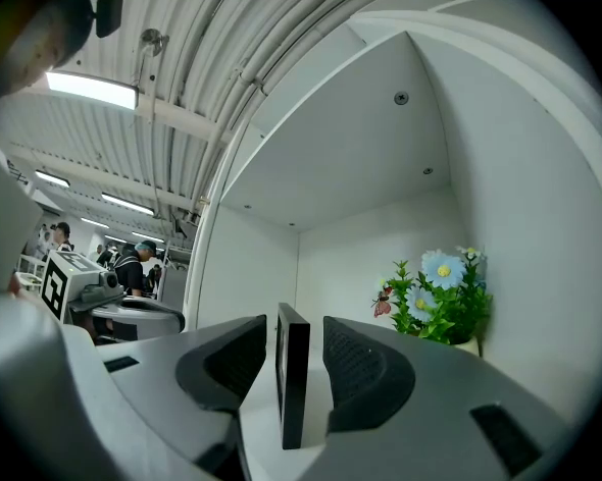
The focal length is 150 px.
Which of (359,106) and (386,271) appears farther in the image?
(386,271)

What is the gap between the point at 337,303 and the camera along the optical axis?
0.308m

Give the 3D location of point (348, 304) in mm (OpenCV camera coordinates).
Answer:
(95, 127, 288)

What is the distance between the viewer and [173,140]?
138.5cm

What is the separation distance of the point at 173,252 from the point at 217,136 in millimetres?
2648

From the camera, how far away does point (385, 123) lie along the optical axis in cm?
13.3

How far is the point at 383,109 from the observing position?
0.118m

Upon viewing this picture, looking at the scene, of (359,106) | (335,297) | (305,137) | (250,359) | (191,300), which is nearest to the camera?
(250,359)

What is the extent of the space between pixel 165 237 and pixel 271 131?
442.0 cm

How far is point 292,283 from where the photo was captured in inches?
15.92

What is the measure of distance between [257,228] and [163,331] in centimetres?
28.6

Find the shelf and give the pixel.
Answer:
(260, 421)

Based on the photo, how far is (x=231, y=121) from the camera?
3.413 ft

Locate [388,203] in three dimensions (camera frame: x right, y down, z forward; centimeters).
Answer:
(16.8, -7.2, 27.3)

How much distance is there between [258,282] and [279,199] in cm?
19.3

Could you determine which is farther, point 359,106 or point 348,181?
point 348,181

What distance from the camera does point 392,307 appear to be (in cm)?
15.6

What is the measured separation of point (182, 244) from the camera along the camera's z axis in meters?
3.245
